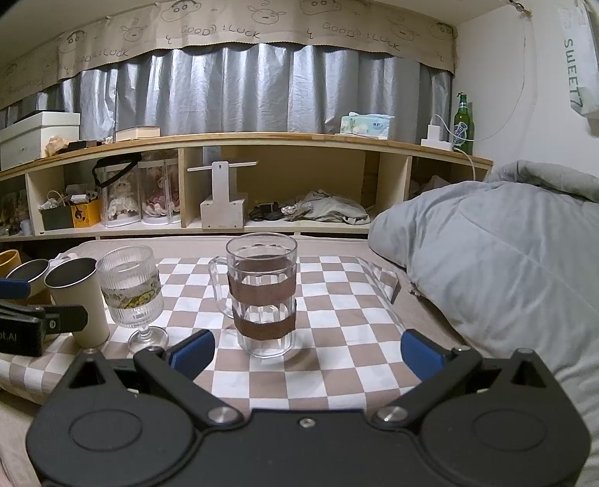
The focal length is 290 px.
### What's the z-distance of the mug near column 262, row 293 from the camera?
28 centimeters.

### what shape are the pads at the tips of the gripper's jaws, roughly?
They look like roughly rectangular blocks.

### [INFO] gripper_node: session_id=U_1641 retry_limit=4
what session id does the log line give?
U_1641

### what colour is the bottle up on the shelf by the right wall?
The bottle is green.

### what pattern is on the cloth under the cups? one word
Checkered

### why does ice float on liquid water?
Ice is less dense than liquid water because water expands as it freezes.

